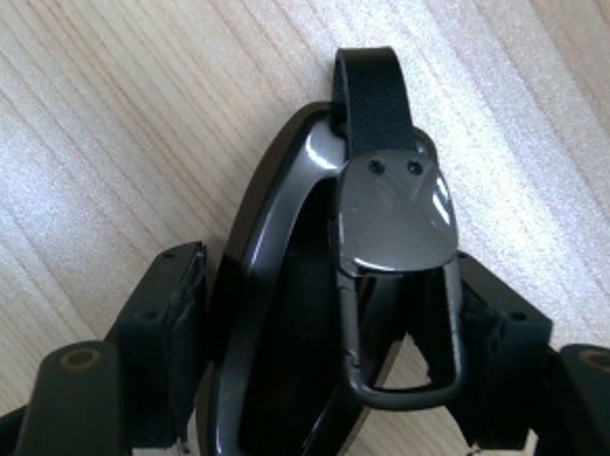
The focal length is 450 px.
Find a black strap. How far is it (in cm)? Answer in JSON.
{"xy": [369, 96], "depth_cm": 7.4}
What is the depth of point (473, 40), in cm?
9.7
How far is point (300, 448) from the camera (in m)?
0.09
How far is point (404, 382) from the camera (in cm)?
11.2
